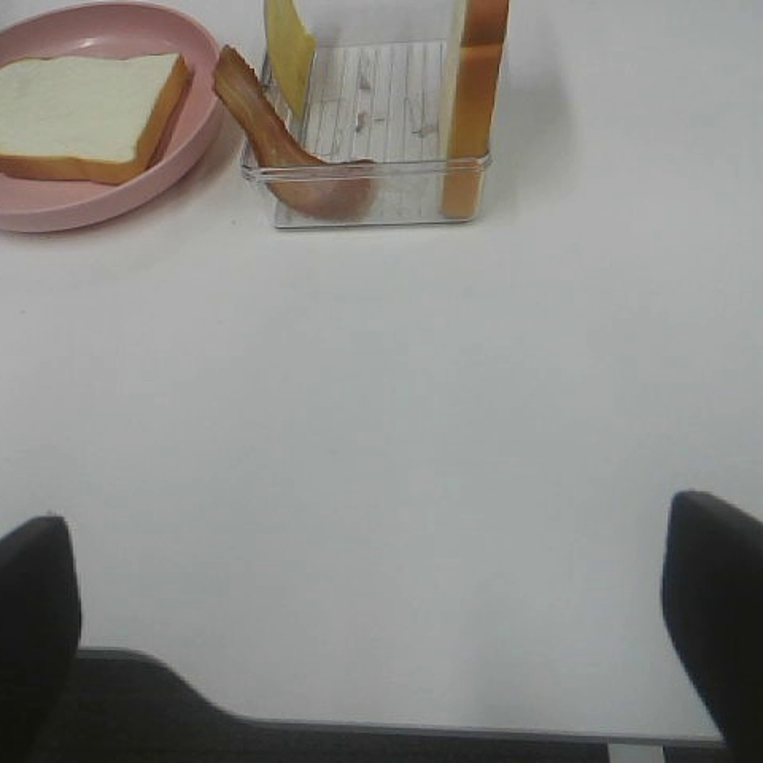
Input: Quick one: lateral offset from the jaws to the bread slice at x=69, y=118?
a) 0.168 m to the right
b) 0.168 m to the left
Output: b
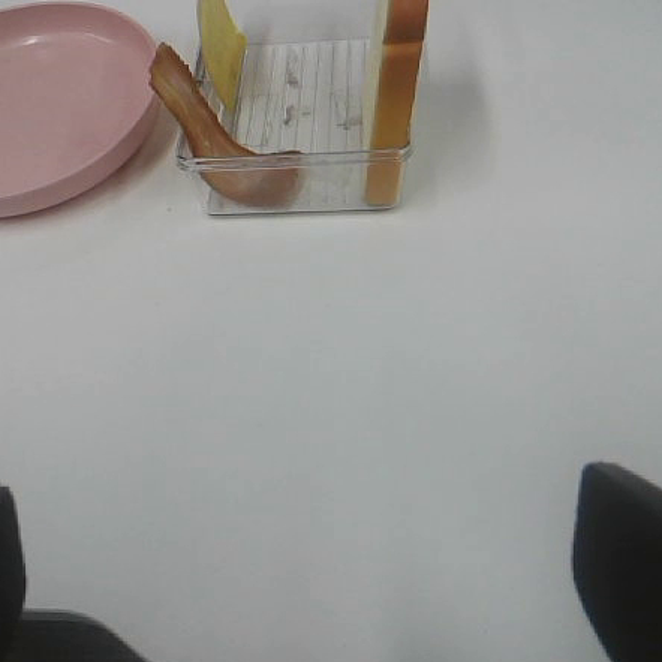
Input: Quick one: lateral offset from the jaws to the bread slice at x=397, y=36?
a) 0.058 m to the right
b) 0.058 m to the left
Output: a
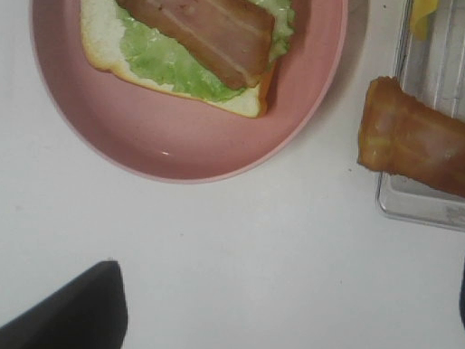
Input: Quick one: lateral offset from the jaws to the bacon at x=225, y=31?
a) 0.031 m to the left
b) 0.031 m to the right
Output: a
